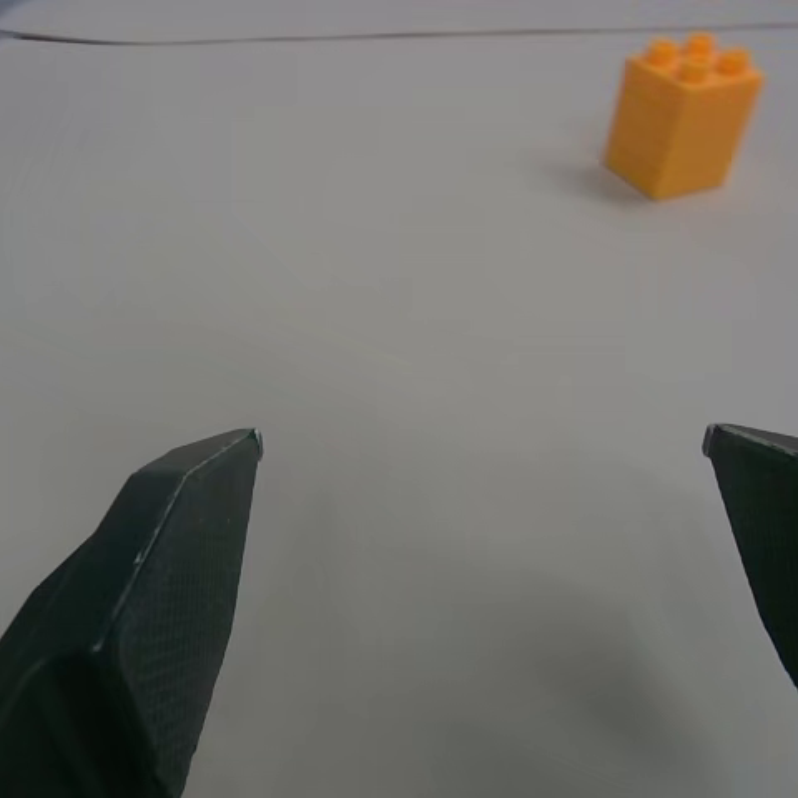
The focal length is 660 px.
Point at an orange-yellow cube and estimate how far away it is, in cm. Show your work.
Location: (682, 118)
Endpoints: (650, 198), (707, 35)
Apparent size = sqrt((707 - 650)^2 + (198 - 35)^2) = 173 px
Real size: about 4.9 cm
Depth = focal length * real size / apparent size = 660 * 4.9 / 173 = 18.7 cm
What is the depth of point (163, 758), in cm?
6.3
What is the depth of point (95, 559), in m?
0.06
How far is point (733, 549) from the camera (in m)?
0.10
